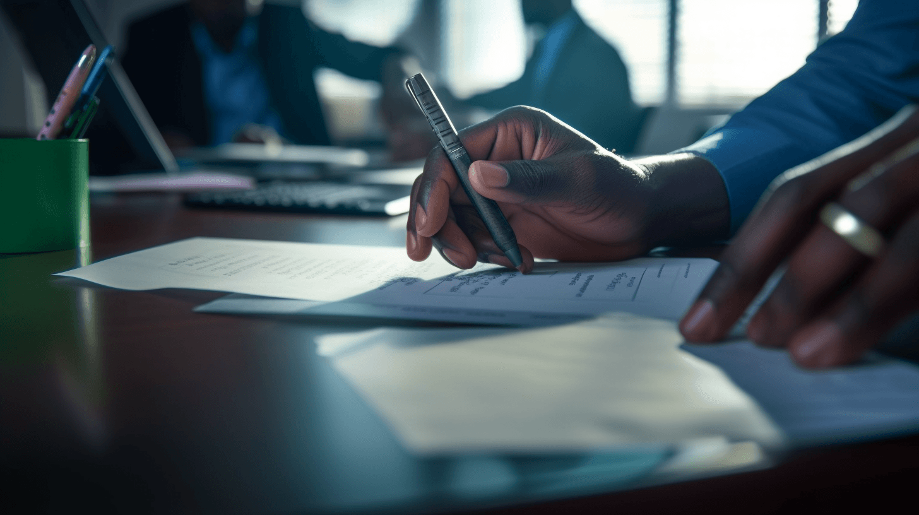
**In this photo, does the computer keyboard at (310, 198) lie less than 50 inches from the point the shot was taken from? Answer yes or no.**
Yes

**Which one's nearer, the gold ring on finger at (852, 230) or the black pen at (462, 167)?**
Should be the gold ring on finger.

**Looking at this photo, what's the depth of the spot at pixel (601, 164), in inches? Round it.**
Depth: 19 inches.

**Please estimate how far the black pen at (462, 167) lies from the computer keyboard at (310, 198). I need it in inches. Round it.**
Around 11 inches, point to point.

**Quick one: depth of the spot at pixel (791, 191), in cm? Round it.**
It's about 32 centimeters away.

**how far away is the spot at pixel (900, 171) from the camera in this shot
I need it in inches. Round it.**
It's 12 inches away.

